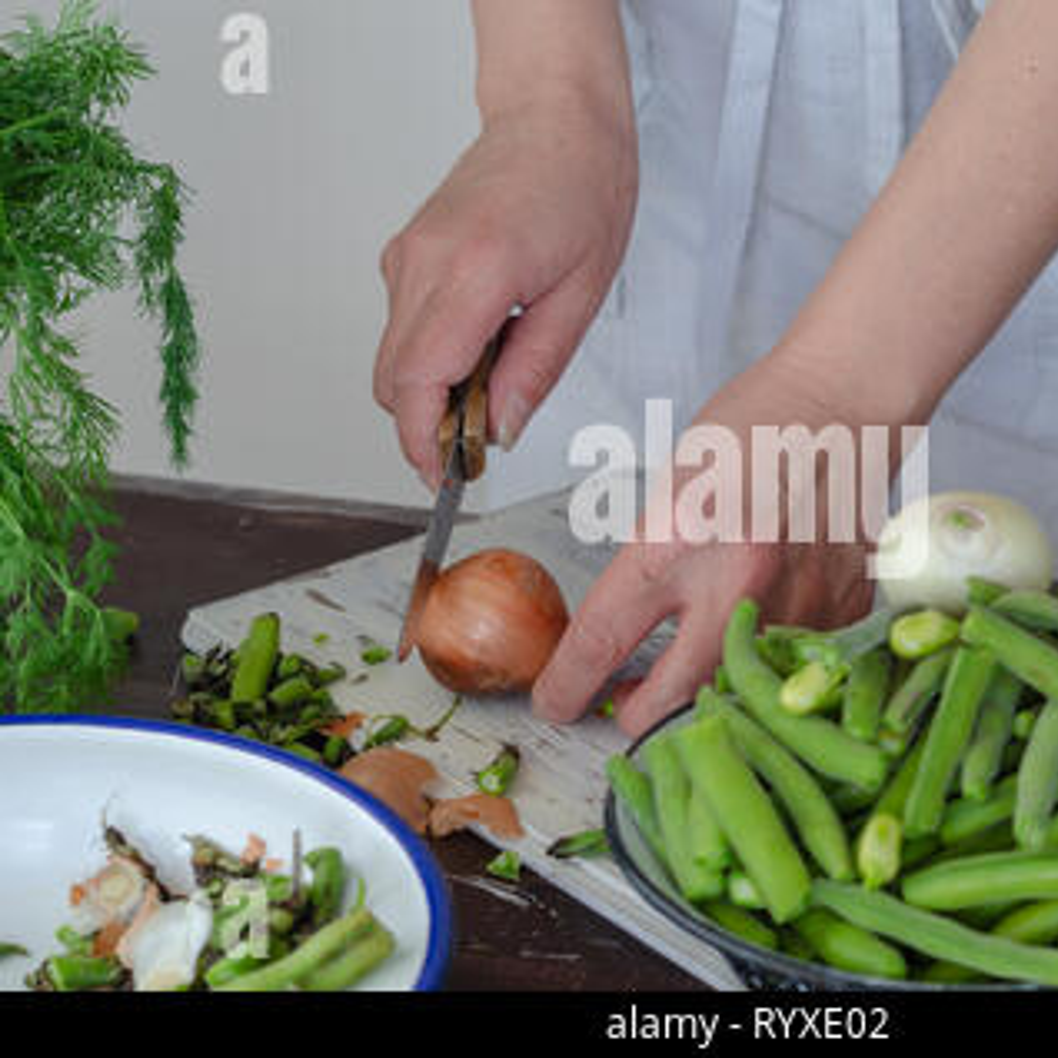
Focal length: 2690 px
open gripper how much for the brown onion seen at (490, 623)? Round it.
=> 7 cm
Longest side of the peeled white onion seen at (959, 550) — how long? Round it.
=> 7 cm
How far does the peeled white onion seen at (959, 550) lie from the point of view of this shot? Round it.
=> 104 cm
